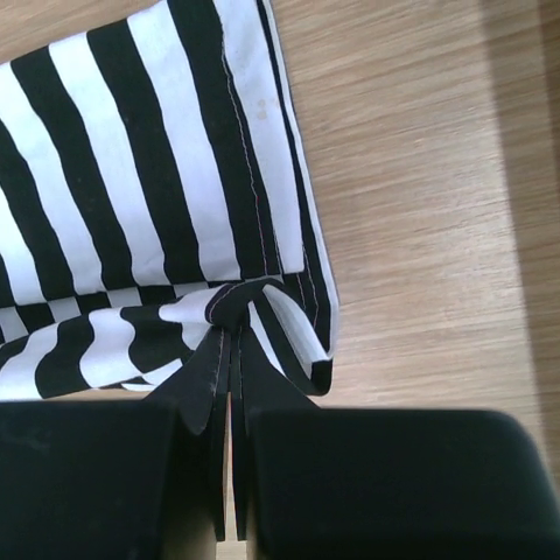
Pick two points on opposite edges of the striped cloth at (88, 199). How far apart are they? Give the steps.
Actual size ≈ 15.3 cm
Opposite edges: (76, 35), (103, 386)
Apparent size = √((103 - 76)² + (386 - 35)²) = 352 px
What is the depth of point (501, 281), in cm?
19.8
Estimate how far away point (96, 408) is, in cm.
3.4
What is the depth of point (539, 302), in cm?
19.7
